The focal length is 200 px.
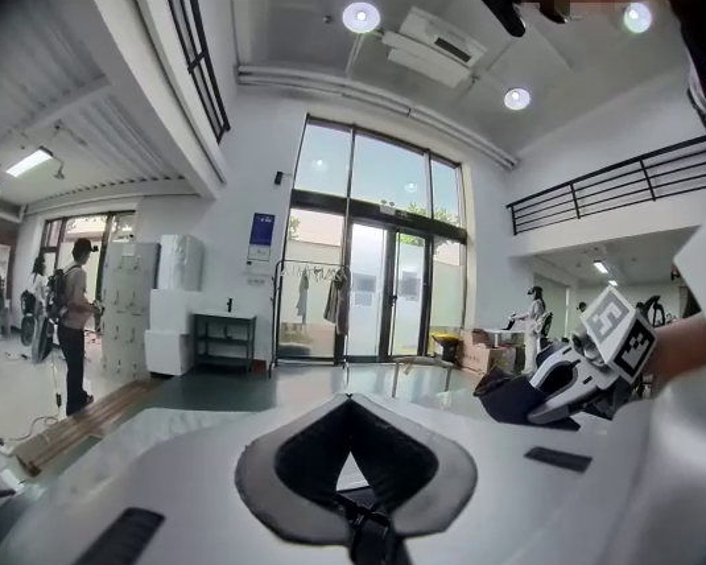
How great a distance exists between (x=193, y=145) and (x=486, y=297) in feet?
16.464

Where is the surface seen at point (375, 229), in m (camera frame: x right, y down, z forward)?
(0.375, -0.899, 3.295)

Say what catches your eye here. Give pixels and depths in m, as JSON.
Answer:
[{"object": "cloth", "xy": [502, 399], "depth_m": 0.200}]

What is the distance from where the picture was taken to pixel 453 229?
3.734 metres

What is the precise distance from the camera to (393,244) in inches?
131.52

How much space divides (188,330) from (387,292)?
2838 millimetres

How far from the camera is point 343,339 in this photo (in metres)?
2.945

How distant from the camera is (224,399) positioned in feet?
4.775

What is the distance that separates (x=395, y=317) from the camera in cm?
324.4

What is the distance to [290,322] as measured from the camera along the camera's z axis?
2736 millimetres

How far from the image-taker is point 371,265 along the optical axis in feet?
10.551

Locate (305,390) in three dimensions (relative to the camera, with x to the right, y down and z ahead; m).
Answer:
(-0.514, 1.166, 1.945)

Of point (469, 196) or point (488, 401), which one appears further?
point (469, 196)

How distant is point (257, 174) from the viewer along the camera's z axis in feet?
8.388

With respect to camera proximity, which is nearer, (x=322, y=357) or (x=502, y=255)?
(x=322, y=357)

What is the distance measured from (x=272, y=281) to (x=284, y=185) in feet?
4.640

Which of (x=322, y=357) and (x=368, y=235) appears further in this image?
(x=368, y=235)

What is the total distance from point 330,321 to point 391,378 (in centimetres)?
115.4
